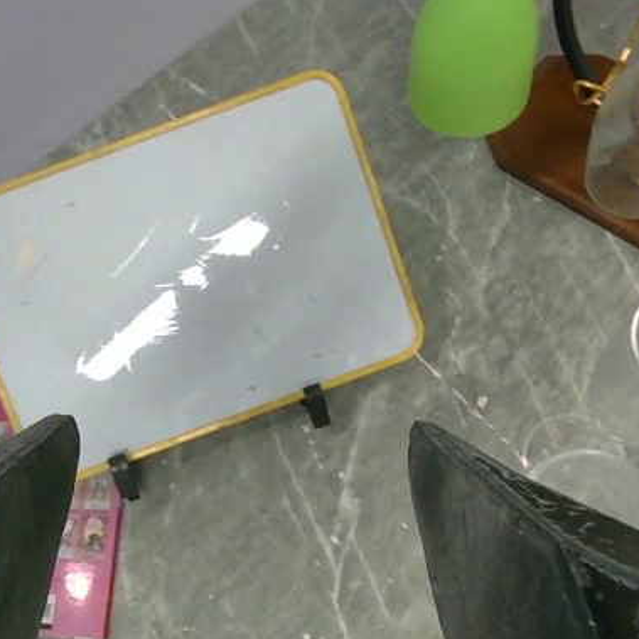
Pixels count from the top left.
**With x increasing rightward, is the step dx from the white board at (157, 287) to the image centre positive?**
yes

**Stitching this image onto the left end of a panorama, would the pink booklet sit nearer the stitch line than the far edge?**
no

